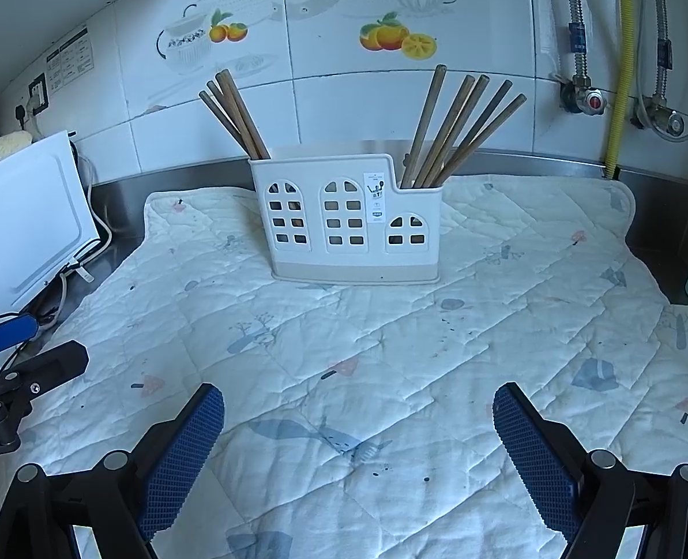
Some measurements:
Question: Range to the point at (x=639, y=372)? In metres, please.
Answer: The depth of the point at (x=639, y=372) is 0.219 metres.

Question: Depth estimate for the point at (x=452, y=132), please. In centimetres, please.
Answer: From where the picture was taken, the point at (x=452, y=132) is about 26.6 centimetres away.

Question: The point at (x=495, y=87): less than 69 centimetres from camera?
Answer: yep

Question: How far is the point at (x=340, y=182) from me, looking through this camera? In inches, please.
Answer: The camera is separated from the point at (x=340, y=182) by 12.9 inches.

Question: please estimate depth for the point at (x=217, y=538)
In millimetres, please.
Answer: In this image, the depth of the point at (x=217, y=538) is roughly 165 millimetres.

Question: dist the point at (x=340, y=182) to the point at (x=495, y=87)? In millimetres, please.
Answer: The point at (x=495, y=87) lies at a distance from the point at (x=340, y=182) of about 262 millimetres.

